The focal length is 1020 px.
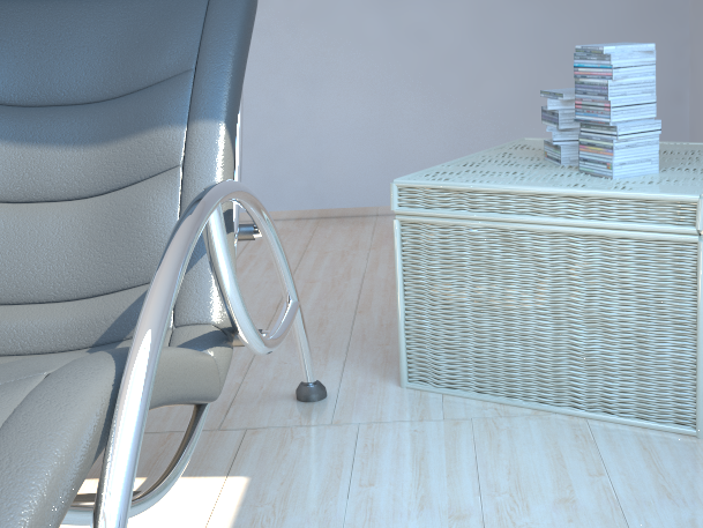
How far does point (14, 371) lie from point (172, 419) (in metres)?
1.29

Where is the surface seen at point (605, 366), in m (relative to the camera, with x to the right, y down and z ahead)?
(0.55, 0.22, 2.19)

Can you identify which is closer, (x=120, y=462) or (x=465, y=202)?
(x=120, y=462)

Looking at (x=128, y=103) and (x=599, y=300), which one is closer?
(x=128, y=103)

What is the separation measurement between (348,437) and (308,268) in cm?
150

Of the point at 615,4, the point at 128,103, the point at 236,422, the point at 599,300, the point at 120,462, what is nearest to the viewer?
the point at 120,462

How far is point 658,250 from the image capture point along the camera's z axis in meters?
2.06

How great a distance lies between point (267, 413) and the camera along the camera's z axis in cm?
241

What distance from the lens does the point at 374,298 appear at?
128 inches

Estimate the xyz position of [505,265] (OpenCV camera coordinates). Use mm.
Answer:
(341, 3, 2261)

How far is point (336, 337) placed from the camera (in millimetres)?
2906

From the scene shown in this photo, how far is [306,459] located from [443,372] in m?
0.44

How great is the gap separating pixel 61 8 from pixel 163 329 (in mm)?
1111

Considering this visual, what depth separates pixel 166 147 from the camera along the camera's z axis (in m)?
1.81

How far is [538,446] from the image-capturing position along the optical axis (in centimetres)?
212

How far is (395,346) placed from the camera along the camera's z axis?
9.19ft

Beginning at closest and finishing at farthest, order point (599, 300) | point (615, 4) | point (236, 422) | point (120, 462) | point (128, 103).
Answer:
point (120, 462), point (128, 103), point (599, 300), point (236, 422), point (615, 4)

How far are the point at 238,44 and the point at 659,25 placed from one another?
2.87 metres

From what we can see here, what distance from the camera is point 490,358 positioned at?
2.34 metres

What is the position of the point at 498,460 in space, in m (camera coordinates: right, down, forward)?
(0.30, 0.39, 2.07)

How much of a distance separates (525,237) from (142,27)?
909mm

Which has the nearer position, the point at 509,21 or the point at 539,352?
the point at 539,352

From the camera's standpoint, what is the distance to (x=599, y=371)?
2.21 m
